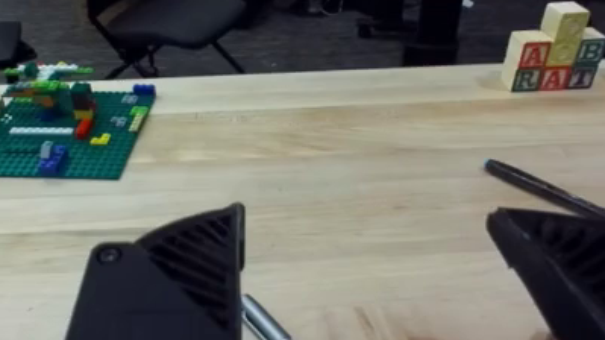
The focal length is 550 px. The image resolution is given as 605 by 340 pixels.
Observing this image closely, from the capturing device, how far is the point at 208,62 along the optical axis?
2.63 m

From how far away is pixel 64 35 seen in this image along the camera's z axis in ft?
9.02

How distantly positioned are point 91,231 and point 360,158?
0.25 metres

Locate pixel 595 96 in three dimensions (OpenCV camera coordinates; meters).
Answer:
(0.312, -0.079, 0.628)

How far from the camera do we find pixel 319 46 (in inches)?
111.97

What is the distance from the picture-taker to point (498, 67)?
2.233ft

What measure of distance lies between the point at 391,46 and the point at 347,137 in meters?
2.42

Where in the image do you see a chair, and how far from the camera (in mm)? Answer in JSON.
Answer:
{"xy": [166, 14], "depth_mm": 2044}

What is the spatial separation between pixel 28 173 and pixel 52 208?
5.8 centimetres

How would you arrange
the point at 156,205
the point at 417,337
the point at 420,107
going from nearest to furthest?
the point at 417,337 < the point at 156,205 < the point at 420,107

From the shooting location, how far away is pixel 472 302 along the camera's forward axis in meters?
0.39

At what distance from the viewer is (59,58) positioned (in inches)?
99.47

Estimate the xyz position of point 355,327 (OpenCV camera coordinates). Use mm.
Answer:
(34, 102, 364)

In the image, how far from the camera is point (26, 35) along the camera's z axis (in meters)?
2.74

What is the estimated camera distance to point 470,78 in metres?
0.66

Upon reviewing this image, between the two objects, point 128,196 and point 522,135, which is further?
point 522,135

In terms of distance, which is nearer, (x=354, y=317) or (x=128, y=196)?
(x=354, y=317)

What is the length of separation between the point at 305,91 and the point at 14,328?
1.270 ft
